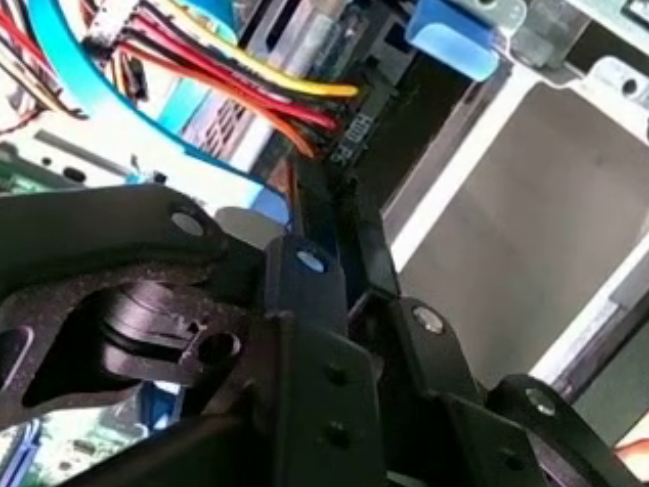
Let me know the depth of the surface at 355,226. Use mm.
146 millimetres
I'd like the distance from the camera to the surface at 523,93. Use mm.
163 millimetres
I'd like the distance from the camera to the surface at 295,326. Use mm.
98 millimetres
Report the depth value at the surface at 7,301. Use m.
0.081 metres
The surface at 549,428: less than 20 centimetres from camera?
Yep
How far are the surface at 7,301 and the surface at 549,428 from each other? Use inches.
3.0 inches
